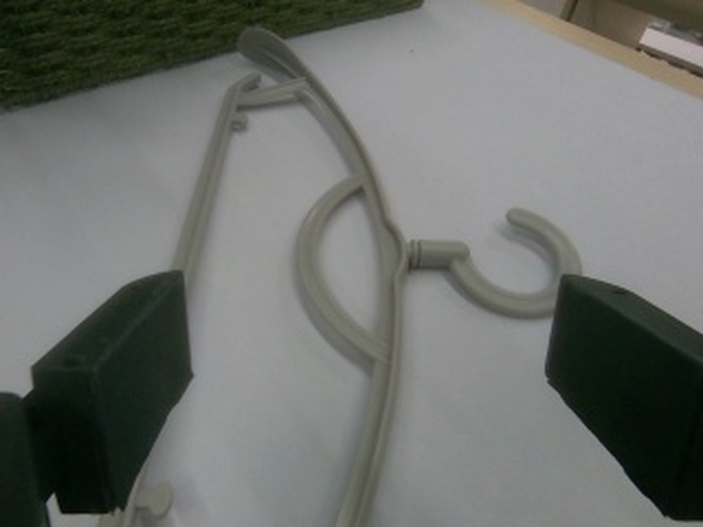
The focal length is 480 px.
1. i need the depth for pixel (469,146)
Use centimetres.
It's 30.3 centimetres away.
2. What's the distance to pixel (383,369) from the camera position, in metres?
It's about 0.188 metres away.
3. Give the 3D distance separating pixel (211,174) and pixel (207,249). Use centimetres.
Roughly 5.7 centimetres in a straight line.
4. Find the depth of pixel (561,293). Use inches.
Somewhere near 3.8 inches.
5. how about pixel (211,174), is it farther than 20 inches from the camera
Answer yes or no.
No.
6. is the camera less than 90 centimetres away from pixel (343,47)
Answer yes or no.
Yes.
